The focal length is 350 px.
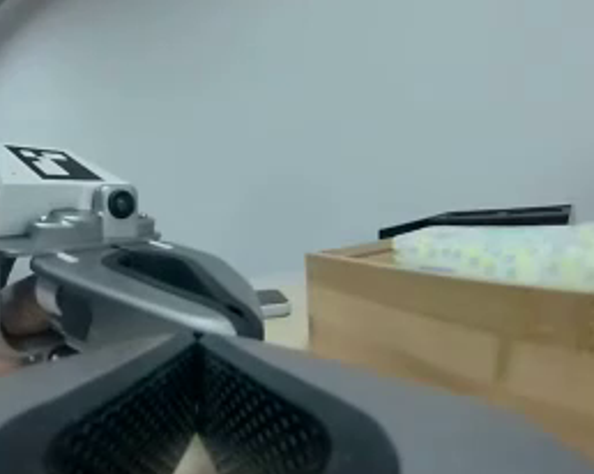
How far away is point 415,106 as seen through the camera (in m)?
1.032

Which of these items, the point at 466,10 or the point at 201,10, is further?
the point at 201,10

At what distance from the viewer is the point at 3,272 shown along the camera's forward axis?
12.8cm

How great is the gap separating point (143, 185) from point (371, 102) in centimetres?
103.9

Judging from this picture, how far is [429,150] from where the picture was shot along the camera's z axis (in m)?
1.042

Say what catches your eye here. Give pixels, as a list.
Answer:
- tissue pack (542, 251)
- container (542, 334)

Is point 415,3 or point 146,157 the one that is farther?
point 146,157

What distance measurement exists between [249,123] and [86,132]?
103.1 cm

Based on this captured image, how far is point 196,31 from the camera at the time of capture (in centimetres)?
125.2

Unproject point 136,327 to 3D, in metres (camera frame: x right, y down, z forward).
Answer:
(-0.055, 0.034, 0.115)

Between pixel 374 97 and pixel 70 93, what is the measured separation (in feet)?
5.552

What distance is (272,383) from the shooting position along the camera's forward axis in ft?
0.287

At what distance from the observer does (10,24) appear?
1.849 meters

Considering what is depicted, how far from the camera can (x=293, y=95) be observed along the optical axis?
1.161 m

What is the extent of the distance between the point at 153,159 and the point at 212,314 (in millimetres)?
1486

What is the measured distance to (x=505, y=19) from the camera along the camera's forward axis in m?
0.888

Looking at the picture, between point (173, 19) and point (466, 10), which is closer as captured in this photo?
point (466, 10)

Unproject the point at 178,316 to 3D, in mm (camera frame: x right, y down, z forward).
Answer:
(-38, 28, 112)
